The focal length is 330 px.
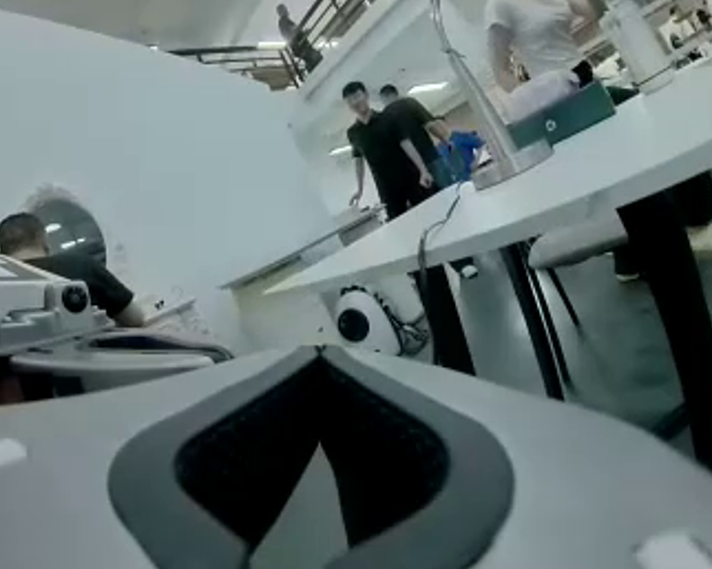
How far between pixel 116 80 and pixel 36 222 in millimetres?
1367

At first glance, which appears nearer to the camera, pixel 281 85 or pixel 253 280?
pixel 253 280

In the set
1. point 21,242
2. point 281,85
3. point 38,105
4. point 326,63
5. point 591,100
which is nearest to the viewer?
point 591,100

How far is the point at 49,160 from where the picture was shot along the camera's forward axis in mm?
1322

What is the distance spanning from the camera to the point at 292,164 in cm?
243.0

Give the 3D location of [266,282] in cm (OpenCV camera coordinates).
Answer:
(-41.3, -0.1, 154.6)

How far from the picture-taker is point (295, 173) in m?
2.430

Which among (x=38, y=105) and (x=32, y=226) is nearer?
(x=32, y=226)

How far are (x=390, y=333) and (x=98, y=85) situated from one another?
2.317m

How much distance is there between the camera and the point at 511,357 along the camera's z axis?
1412mm

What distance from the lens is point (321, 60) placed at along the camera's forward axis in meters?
3.674

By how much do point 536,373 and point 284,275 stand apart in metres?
1.125

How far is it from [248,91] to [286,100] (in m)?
2.510

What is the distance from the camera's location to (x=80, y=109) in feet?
4.664

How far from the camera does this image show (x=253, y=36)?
5636mm

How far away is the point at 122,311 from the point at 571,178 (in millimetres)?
1262

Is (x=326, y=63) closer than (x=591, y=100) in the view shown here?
No

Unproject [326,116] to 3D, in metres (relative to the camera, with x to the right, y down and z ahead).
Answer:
(-0.432, -2.488, 4.543)

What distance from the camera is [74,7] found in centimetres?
313.0

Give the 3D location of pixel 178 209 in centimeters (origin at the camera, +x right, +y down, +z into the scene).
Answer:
(-107.4, -41.0, 182.5)

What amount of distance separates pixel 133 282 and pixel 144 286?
6.5 cm

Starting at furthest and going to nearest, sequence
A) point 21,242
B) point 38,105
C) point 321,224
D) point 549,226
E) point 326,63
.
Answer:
point 326,63
point 321,224
point 38,105
point 21,242
point 549,226

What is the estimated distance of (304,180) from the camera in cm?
248.3
